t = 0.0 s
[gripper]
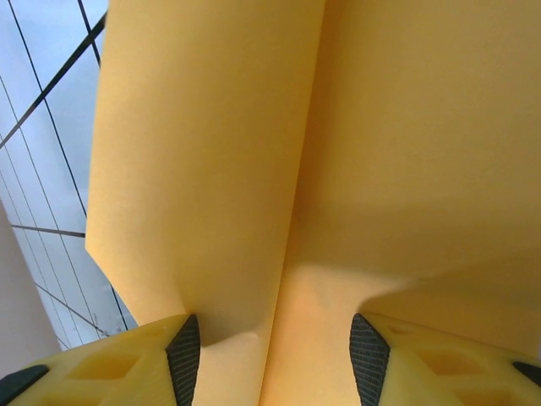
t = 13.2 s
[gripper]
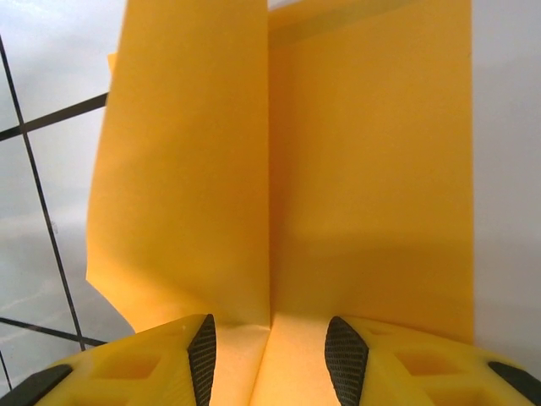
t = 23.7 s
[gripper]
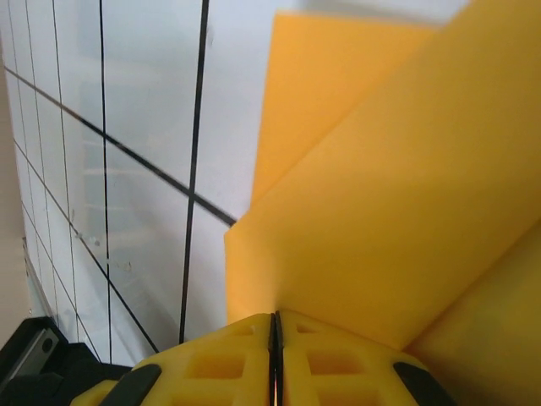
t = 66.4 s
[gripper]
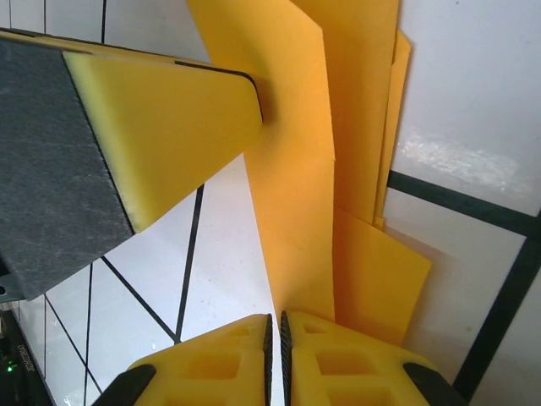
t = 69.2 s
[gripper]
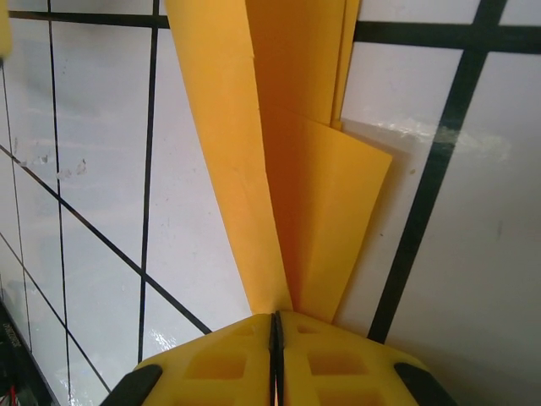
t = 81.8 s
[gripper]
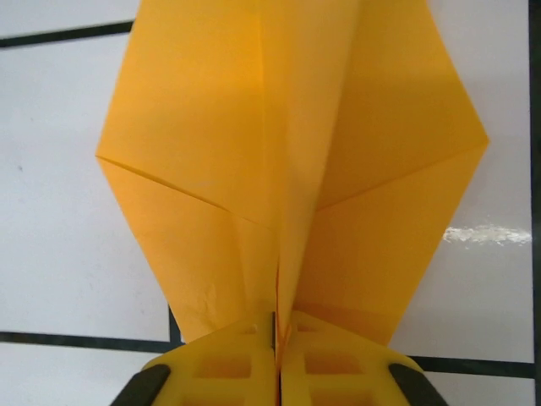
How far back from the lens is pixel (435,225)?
0.087m
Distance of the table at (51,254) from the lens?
0.110m
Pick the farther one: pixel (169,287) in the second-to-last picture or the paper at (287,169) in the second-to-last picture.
pixel (169,287) in the second-to-last picture
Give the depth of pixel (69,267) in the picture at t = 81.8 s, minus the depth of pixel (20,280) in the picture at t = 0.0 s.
-0.443m
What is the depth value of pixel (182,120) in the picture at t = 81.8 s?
0.099m
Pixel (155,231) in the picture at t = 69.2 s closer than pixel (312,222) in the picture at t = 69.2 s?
no
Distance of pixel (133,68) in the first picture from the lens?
0.090m
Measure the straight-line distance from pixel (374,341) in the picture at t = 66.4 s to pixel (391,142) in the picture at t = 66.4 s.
0.044m
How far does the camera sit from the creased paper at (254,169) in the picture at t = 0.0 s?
0.088m
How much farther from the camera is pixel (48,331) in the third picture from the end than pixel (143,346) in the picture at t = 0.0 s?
0.239m
